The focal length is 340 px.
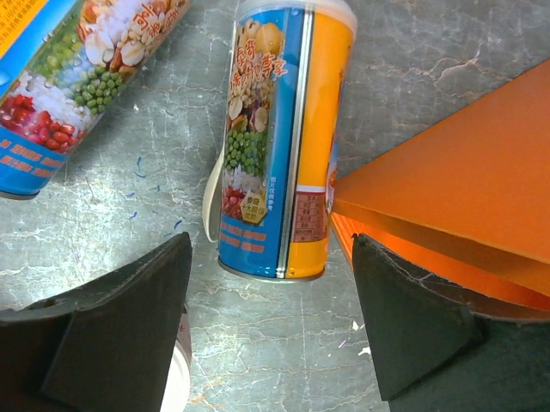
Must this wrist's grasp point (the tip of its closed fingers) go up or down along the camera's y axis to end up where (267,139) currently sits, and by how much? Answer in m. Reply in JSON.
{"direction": "up", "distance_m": 0.050}

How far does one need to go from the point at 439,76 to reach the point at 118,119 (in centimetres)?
22.8

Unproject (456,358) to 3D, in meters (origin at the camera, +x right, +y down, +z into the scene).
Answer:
(0.036, 0.030, 0.066)

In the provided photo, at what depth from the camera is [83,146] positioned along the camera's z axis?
0.655 ft

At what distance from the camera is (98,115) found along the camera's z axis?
6.49 inches

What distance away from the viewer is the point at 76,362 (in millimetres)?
64

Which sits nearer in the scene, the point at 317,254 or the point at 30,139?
the point at 30,139

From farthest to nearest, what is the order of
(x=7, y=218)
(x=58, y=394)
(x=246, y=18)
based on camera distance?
(x=7, y=218)
(x=246, y=18)
(x=58, y=394)

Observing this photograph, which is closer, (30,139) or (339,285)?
(30,139)

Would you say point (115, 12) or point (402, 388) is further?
point (115, 12)

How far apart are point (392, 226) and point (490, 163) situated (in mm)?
52

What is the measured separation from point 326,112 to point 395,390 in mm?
122

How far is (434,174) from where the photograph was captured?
166 mm

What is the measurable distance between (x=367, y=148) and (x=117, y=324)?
0.679 feet

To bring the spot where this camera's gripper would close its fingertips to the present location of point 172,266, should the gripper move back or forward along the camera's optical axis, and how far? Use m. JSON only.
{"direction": "back", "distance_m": 0.027}

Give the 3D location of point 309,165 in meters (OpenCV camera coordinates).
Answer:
(0.017, -0.021, 0.166)

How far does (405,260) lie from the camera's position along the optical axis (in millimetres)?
111

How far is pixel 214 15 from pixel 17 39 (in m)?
0.112

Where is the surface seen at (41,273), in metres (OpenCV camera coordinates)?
(-0.144, 0.041, 0.204)

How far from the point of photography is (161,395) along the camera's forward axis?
11.3 centimetres

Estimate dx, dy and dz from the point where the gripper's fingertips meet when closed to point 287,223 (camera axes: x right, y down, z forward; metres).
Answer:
(0.008, -0.009, 0.018)

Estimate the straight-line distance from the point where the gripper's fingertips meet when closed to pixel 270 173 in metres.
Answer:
0.036

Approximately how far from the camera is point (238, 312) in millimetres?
238

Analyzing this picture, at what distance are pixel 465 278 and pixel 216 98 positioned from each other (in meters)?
0.232

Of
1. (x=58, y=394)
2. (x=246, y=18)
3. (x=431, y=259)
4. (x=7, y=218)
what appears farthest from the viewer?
(x=431, y=259)

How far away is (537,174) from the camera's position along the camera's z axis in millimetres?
123

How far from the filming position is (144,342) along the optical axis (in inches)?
3.81
